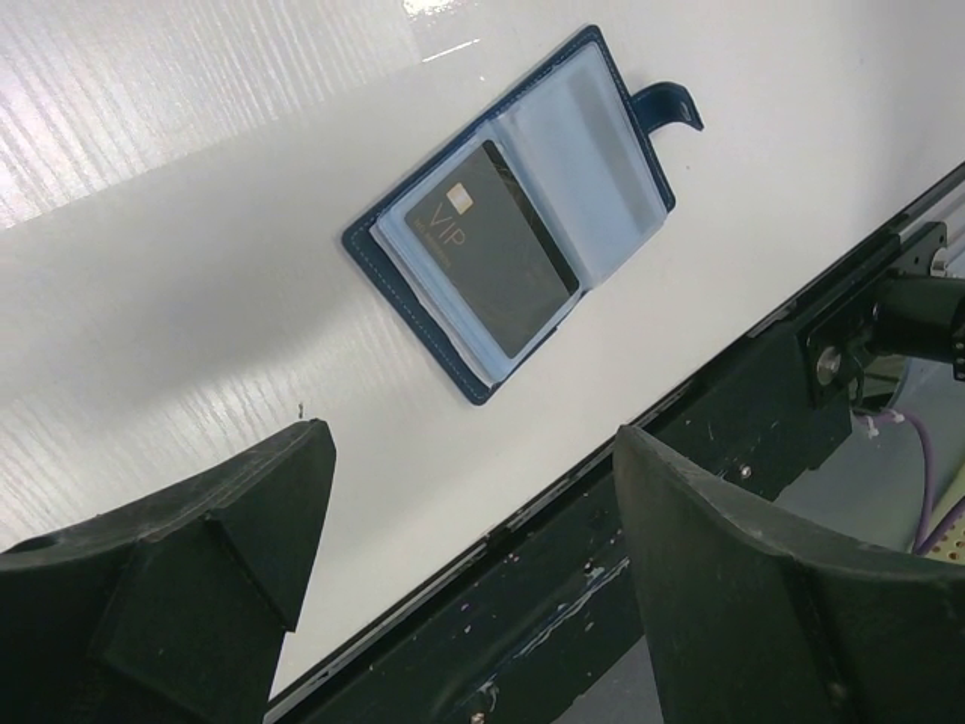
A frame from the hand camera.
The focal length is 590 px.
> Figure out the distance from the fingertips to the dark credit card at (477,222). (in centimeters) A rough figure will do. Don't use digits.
thirteen centimetres
